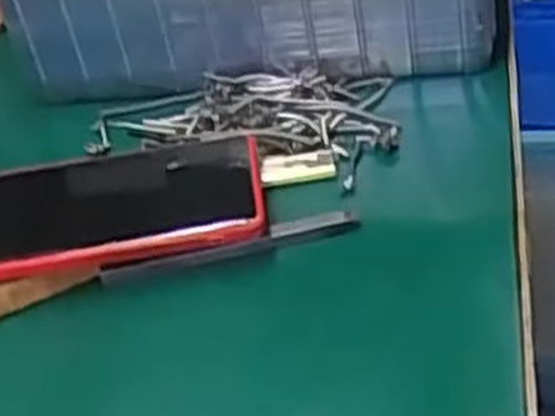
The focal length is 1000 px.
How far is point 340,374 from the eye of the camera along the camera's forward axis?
41.9 cm

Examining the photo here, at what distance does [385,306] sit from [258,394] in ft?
0.23

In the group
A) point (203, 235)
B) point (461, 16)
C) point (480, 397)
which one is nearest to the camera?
point (480, 397)

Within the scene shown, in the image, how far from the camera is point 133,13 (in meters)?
0.55

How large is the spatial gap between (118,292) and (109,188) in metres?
0.18

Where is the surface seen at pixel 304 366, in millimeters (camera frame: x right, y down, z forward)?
(11, 66, 423)

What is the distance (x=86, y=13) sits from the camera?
55.1 cm

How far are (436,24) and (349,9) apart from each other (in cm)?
4.9

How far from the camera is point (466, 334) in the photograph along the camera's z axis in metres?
0.43

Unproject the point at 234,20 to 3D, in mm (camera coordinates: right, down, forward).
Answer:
(-24, -104, 549)

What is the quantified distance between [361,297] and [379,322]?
0.02 m

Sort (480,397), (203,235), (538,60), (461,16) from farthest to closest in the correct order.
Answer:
1. (538,60)
2. (461,16)
3. (203,235)
4. (480,397)

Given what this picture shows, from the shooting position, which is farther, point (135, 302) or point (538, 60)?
point (538, 60)

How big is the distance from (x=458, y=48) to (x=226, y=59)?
0.13 metres

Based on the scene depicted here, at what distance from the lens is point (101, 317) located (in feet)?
1.46

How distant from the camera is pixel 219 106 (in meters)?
0.55

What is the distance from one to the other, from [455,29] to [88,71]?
8.30 inches

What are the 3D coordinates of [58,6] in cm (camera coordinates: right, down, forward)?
(-12.4, -11.3, 55.2)

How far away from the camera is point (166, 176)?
0.62 meters

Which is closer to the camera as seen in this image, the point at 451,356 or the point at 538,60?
the point at 451,356

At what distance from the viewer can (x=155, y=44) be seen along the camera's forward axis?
0.56 metres

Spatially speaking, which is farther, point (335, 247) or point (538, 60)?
point (538, 60)

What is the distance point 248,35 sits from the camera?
55.7cm
